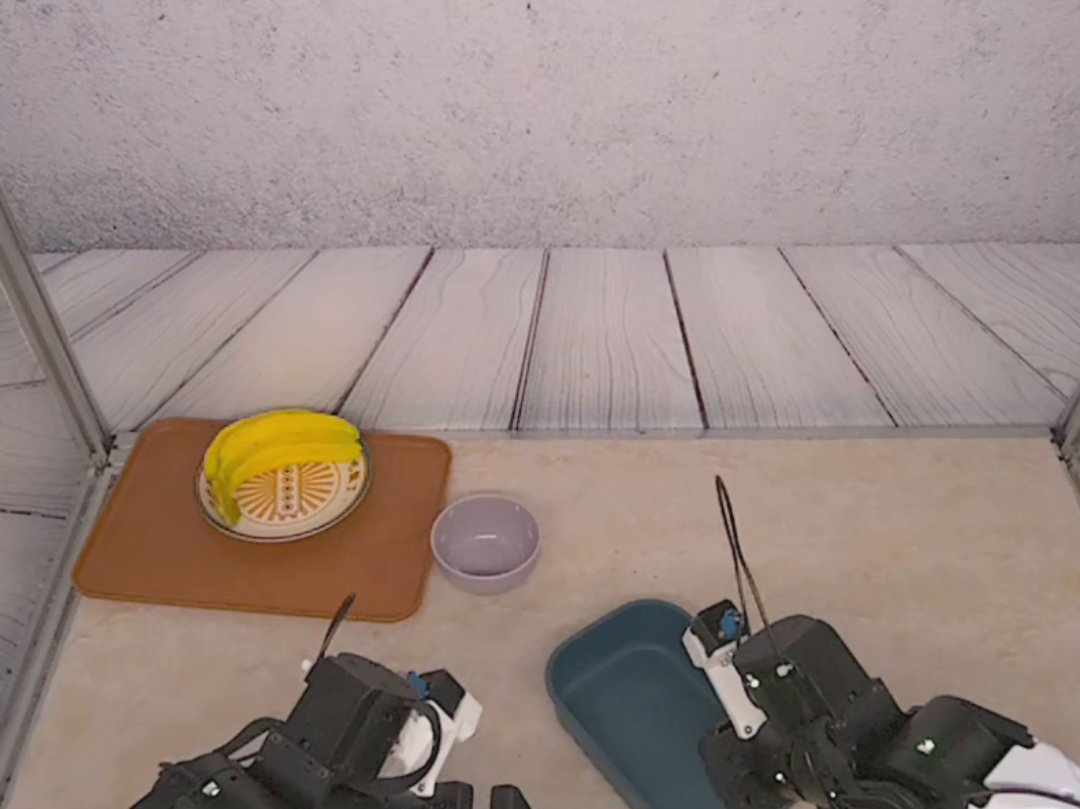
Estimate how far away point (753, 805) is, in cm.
72.2
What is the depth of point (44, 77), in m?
0.937
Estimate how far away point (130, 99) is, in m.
0.954
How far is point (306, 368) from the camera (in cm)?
119.9
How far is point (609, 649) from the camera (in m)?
1.008
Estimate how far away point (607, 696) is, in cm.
100.5
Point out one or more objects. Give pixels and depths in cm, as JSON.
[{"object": "lilac plastic bowl", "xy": [481, 543], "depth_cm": 109.0}, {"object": "yellow banana bunch", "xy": [239, 447], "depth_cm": 115.1}, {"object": "patterned round plate", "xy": [293, 503], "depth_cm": 115.8}, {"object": "brown rectangular mat", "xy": [152, 536], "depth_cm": 112.9}]
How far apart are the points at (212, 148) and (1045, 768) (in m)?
0.874
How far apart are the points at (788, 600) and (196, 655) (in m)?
0.621
